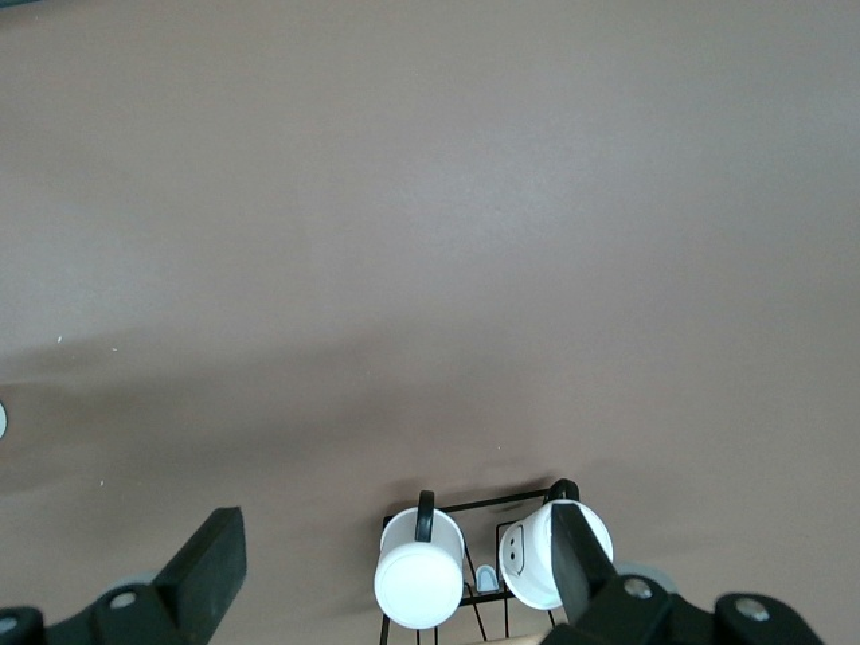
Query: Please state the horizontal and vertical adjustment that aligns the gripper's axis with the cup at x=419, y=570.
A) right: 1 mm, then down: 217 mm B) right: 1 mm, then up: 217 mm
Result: A
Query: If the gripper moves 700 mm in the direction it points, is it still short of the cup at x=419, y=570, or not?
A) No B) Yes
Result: A
